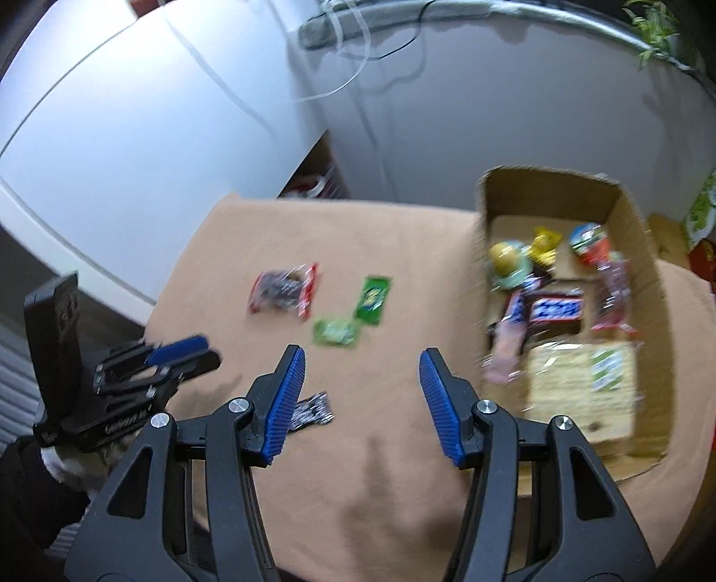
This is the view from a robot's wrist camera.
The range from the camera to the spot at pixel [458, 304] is 236 millimetres.
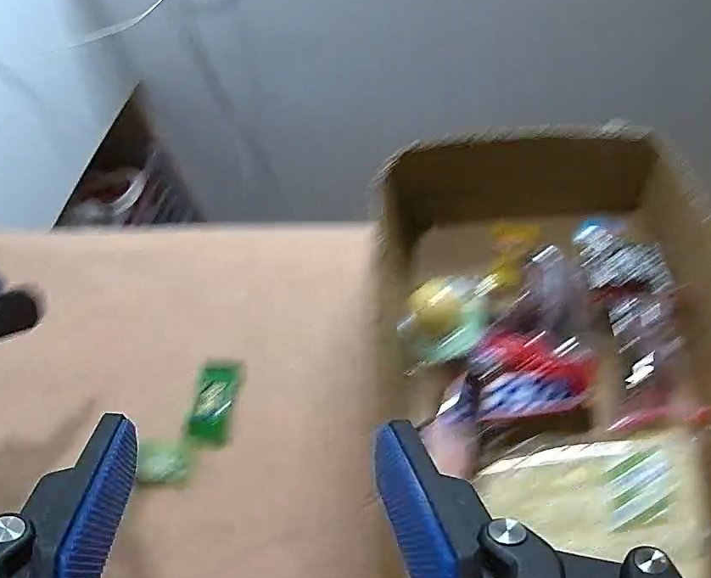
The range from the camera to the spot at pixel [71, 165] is 600 millimetres.
